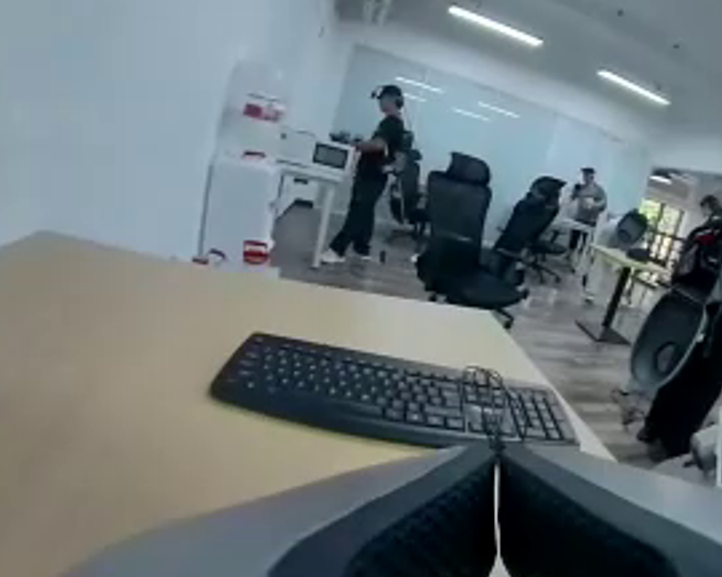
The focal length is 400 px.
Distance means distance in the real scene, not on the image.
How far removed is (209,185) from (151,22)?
2.960 feet

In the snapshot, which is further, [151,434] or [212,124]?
[212,124]

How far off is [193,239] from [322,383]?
1535 mm

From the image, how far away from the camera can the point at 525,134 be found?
4.30 m

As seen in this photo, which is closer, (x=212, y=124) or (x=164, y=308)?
(x=164, y=308)

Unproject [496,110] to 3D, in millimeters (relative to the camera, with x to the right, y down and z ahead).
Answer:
(1519, -2124, 4295)

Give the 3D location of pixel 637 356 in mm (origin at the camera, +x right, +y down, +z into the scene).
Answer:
(1174, 329, 1470)

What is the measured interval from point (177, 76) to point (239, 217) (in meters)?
0.74

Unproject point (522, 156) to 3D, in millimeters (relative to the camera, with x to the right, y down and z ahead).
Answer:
(1883, -1599, 4374)

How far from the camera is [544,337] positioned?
8.843 feet

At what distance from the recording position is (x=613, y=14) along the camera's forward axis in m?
3.47

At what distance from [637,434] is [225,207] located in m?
2.25

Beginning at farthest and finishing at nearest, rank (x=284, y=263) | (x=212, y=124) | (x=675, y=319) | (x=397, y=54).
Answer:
(x=397, y=54), (x=284, y=263), (x=212, y=124), (x=675, y=319)

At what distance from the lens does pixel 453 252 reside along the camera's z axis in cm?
214.3

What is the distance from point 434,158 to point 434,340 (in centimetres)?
425.6

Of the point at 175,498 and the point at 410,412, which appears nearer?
the point at 175,498

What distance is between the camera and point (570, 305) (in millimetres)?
3537

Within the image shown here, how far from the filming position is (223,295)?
28.03 inches

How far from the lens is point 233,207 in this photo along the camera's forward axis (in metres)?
1.85

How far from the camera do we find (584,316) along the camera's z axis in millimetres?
3273

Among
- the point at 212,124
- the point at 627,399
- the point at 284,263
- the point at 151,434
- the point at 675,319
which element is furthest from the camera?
the point at 284,263

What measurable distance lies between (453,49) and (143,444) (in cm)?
496.6

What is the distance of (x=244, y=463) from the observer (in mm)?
380
